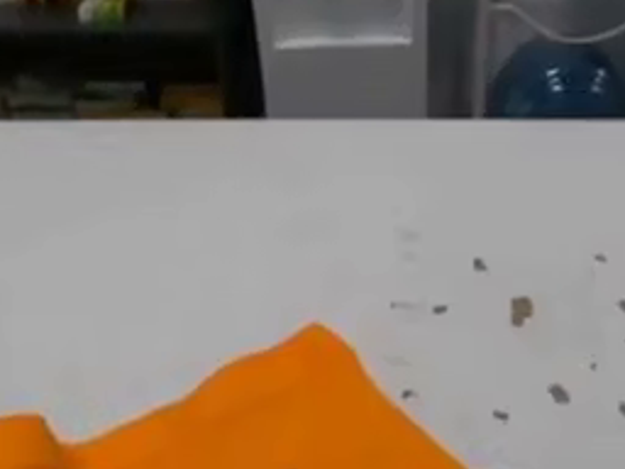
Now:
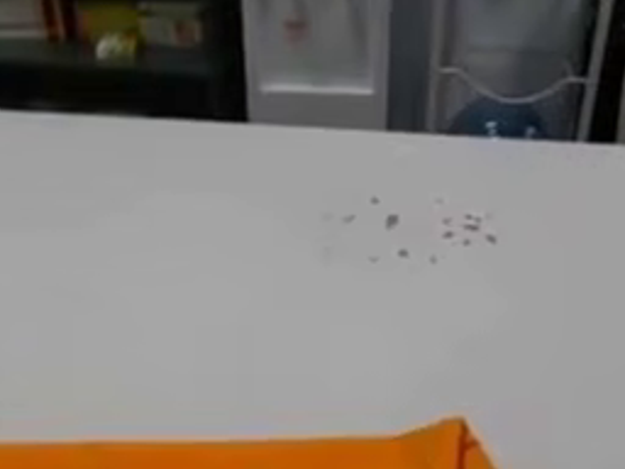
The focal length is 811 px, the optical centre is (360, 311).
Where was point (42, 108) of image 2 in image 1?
[28, 83]
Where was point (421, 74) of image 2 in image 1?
[464, 14]
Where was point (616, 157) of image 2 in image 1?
out of view
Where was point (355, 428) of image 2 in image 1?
out of view
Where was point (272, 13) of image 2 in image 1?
out of view
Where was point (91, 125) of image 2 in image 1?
out of view
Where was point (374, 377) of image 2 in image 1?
out of view
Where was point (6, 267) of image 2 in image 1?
out of view
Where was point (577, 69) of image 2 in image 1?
out of view
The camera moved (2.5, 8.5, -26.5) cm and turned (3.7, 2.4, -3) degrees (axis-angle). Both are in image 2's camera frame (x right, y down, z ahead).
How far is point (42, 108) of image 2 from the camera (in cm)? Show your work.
In image 1: (28, 83)
Lens distortion: small
Without the rotation = (28, 83) rotated by (-3.7, -2.4, 3) degrees = (5, 117)
Shift in x = 5 − 42 = -37 px
Pixels from centre = 5 − 360 = -355 px
Depth = (focal length × move right − pixels from centre × move ahead) / shift = (811 × 2.5 − (-355) × (-26.5)) / (-37) = (2027.5 − 9407.5) / (-37) = -7380 / (-37) = 199.5 cm
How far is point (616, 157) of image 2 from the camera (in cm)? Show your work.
In image 1: out of view, so can't triangulate
Depth by eye ≈ 65.0 cm
